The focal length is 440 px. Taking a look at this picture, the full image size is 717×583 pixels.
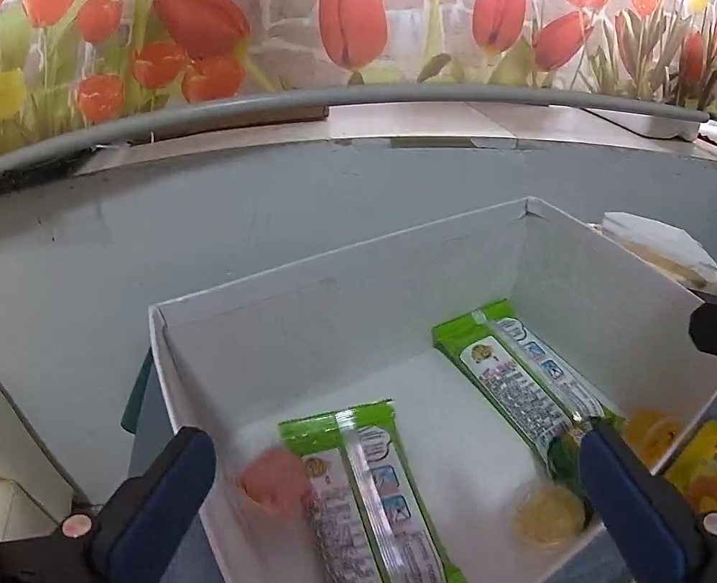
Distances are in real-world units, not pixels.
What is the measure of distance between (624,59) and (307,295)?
1.502 ft

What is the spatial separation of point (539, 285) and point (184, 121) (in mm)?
333

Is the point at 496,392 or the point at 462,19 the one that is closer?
the point at 496,392

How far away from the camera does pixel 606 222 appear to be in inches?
12.35

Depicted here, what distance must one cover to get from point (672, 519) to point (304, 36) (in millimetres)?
394

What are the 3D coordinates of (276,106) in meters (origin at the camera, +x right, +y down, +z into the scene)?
(-0.074, -0.161, 0.359)

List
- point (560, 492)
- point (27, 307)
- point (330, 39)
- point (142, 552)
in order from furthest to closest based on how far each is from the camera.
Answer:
point (27, 307) > point (330, 39) > point (560, 492) > point (142, 552)

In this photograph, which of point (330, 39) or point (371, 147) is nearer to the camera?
point (330, 39)

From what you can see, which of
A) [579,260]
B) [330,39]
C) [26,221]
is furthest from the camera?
[26,221]

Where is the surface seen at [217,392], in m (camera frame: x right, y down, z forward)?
(-0.090, 0.063, 0.266)

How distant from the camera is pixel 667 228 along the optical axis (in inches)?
12.06

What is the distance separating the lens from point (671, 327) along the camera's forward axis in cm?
23.7

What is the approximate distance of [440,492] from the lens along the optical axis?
0.817 ft

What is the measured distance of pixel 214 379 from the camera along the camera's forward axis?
259mm

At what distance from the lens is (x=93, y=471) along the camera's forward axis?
0.659m

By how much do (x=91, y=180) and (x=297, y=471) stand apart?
1.177 ft

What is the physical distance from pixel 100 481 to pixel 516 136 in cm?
88.4

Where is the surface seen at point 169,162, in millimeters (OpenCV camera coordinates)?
(-190, -128, 399)

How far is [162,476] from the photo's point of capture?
3.27 inches

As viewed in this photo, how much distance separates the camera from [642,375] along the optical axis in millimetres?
267

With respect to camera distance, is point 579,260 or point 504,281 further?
point 504,281

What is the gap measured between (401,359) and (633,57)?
17.57 inches

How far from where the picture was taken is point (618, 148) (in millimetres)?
450
